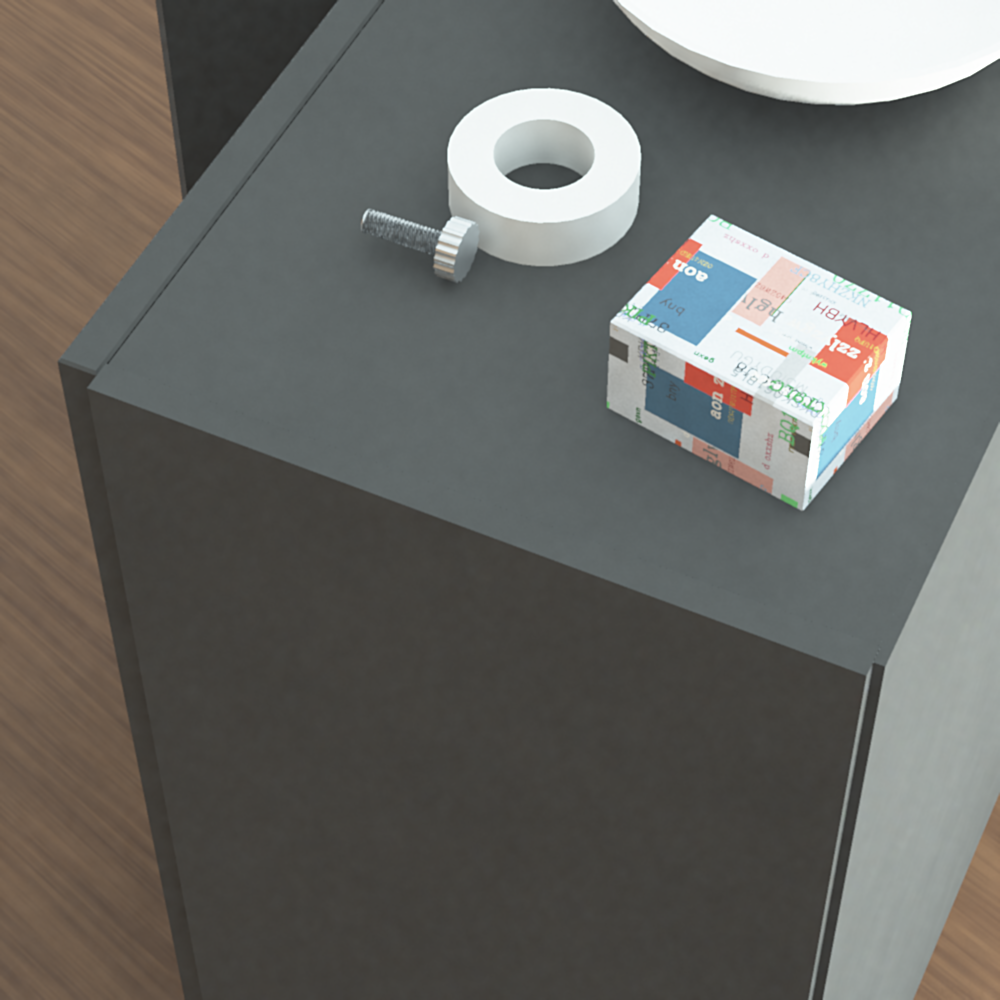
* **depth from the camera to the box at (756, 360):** 741 mm.
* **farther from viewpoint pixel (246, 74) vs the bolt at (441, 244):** Pixel (246, 74).
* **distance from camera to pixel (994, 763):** 1229 mm.
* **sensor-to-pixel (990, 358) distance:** 793 mm.
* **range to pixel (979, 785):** 1189 mm.
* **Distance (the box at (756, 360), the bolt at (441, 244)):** 115 mm.
